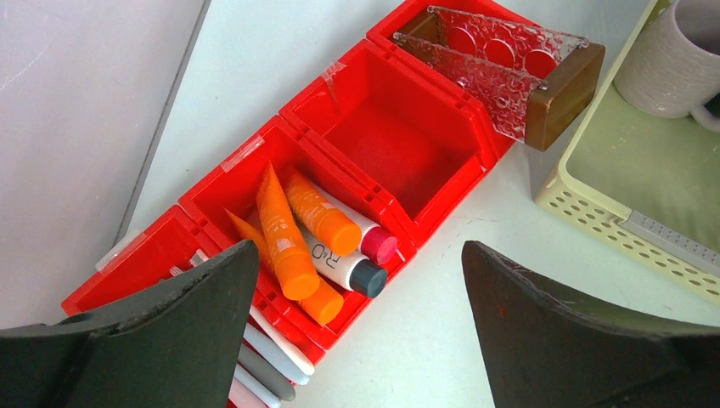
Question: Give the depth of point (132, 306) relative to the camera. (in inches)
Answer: roughly 3.3 in

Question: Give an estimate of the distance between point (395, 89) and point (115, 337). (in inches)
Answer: roughly 14.2 in

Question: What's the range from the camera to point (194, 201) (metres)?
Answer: roughly 0.323 m

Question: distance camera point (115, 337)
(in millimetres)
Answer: roughly 65 mm

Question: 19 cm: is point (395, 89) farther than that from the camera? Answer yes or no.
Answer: yes

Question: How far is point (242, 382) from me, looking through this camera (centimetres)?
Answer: roughly 28.7 cm

